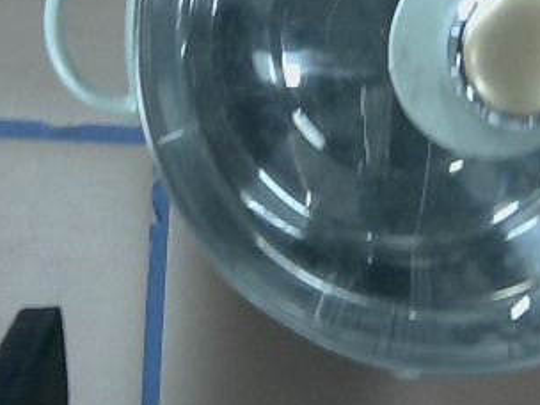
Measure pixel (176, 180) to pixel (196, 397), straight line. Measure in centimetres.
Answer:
19.4
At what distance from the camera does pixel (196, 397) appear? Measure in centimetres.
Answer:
45.3
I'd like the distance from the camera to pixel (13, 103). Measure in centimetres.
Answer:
42.3
